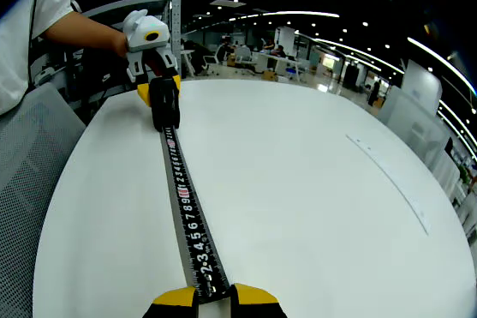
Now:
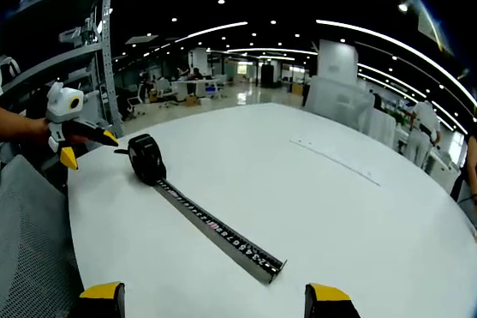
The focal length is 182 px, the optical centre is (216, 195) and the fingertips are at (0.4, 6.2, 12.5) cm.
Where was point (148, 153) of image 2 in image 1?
[163, 94]
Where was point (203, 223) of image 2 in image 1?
[174, 186]
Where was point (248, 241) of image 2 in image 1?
[208, 231]
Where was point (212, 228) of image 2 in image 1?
[179, 196]
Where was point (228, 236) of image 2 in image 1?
[189, 213]
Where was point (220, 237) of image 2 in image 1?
[180, 211]
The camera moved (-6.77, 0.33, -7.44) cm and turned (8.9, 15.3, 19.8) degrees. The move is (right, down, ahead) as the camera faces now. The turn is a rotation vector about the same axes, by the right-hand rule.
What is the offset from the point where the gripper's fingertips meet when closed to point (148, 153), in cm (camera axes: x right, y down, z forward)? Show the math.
Match in image 1: (163, 94)
Lens distortion: too large to triangulate
Depth ≈ 30.8 cm
Right of the camera ≈ -12.2 cm
Down from the camera ≈ -7.5 cm
From the fingertips = (right, down, depth) - fingertips = (-12.2, -7.5, 30.8) - (0.4, 6.2, 12.5) = (-12.6, -13.7, 18.3) cm
Would closing now pinch that exact spot? no
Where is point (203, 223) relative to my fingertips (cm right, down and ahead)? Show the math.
Match in image 1: (174, 186)
Lens distortion: small
Without the rotation = (174, 186) rotated by (-8.9, -15.3, -19.8) degrees = (123, 240)
Shift in x = 123 - 203 = -80 px
Pixels from centre = 123 - 216 = -93 px
Depth = (focal length * move right - pixels from centre * move ahead) / shift = (182 * (-6.77) - (-93) * (-7.44)) / (-80) = (-1232.14 - 691.92) / (-80) = -1924.06 / (-80) = 24.1 cm
Right of the camera = (x - centre x) * depth / focal length = (203 - 216) * 24.1 / 182 = -1.7 cm
Down from the camera = (y - centre y) * depth / focal length = (223 - 195) * 24.1 / 182 = 3.7 cm
From the fingertips = (right, down, depth) - fingertips = (-1.7, 3.7, 24.1) - (0.4, 6.2, 12.5) = (-2.1, -2.5, 11.6) cm
Would closing now pinch that exact spot? no
